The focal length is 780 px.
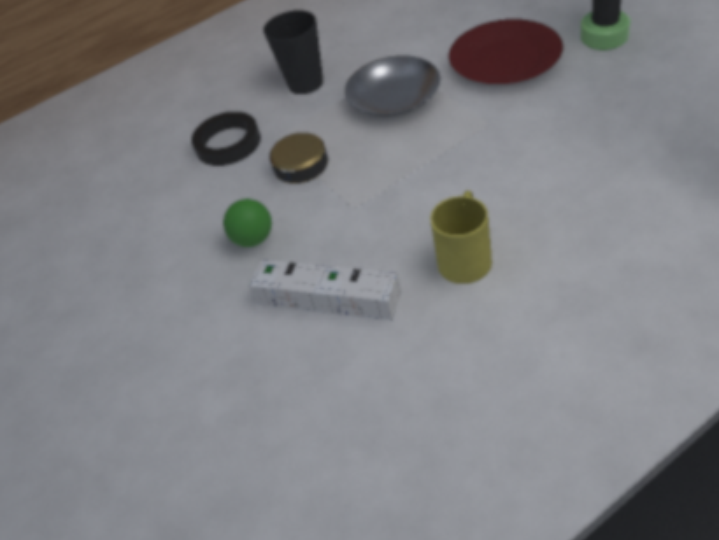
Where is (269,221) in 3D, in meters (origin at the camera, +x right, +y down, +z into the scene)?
(-0.122, -0.065, 1.057)

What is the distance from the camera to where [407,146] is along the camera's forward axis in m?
1.168

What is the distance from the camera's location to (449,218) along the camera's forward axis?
3.202ft

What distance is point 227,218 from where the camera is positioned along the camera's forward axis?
1047 mm

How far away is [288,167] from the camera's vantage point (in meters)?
1.132

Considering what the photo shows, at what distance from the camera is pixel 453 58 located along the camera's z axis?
126.8 cm

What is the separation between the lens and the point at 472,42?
1.299 m

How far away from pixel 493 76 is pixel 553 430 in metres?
0.638

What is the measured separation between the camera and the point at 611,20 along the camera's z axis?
3.973 ft

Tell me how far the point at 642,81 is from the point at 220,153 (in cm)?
65.2

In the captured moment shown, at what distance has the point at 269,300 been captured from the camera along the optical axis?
99.7 centimetres

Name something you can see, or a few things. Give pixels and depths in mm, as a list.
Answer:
- can (298,158): 1139 mm
- cup (297,51): 1233 mm
- mug (462,251): 927 mm

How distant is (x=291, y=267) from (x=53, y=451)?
353mm

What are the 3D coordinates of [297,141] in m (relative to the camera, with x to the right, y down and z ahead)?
(-0.092, -0.193, 1.167)
